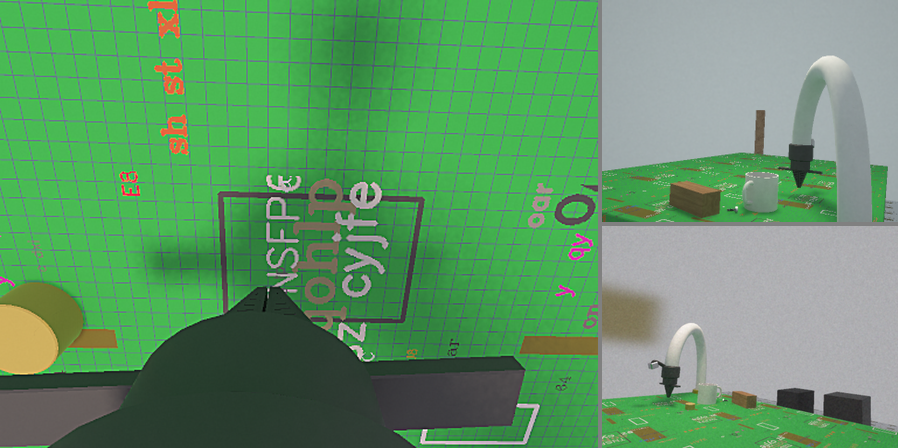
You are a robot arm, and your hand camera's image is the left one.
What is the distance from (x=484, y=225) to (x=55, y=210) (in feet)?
0.648

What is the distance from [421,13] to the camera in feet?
0.420

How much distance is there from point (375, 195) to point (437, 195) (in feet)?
0.093

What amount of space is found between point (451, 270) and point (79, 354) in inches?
7.78

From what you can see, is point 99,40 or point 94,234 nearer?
point 99,40

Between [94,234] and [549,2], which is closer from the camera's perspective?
[549,2]

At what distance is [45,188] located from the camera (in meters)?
0.148

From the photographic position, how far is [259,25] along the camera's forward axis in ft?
0.421

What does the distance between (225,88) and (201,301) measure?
102mm

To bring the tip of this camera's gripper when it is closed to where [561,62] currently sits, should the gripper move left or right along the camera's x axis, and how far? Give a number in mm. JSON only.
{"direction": "right", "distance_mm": 118}

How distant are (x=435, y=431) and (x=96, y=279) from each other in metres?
0.209

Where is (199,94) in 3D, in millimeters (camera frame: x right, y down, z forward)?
(-41, -53, 136)

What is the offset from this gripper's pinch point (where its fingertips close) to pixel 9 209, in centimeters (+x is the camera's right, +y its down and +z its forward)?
(-11.8, -3.5, 1.6)

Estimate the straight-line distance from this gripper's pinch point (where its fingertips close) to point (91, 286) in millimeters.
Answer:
95

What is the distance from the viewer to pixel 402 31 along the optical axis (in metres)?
0.130

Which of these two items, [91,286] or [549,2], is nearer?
[549,2]

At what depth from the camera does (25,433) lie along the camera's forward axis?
0.083 m

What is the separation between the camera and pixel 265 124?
0.461 feet

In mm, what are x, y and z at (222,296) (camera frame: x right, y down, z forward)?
(-38, 36, 168)

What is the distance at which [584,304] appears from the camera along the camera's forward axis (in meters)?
0.173

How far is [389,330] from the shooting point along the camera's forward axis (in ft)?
0.579

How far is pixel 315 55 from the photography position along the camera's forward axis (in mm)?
132

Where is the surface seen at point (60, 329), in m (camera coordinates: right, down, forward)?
(-0.109, 0.048, 0.153)
